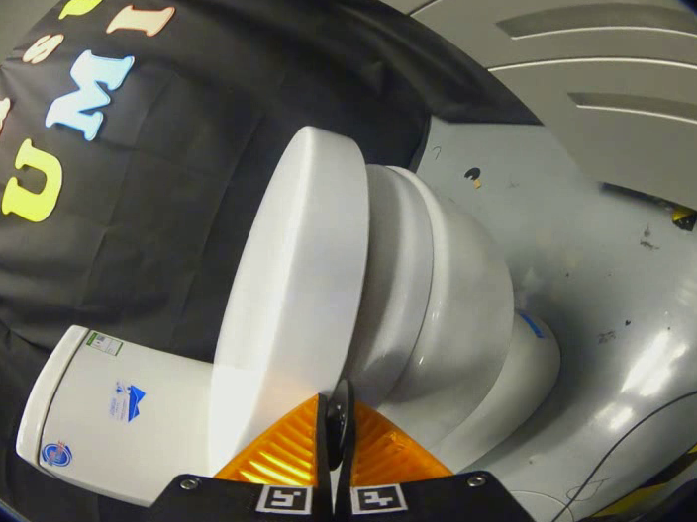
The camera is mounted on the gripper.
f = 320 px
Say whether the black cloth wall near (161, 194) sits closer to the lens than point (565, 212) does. No.
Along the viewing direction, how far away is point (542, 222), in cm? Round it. 51 cm.
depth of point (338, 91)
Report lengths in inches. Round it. 35 in.
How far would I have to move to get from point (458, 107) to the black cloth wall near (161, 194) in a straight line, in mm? 945 mm.
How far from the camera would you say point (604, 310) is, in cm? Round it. 36 cm.
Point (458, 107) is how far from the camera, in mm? 815 mm.
